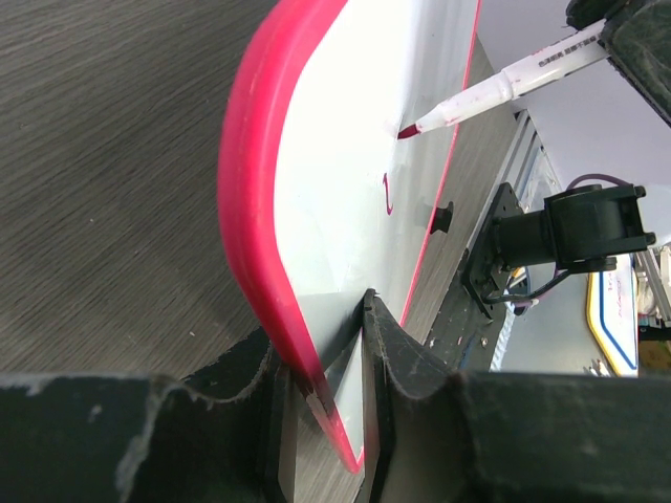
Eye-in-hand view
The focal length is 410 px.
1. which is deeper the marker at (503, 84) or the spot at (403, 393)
The marker at (503, 84)
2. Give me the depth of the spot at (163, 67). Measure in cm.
24.2 centimeters
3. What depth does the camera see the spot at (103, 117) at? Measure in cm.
21.3 centimeters
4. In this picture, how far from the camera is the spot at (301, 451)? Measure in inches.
10.5 inches
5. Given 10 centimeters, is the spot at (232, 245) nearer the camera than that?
Yes
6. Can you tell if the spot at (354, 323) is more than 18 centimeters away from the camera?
No
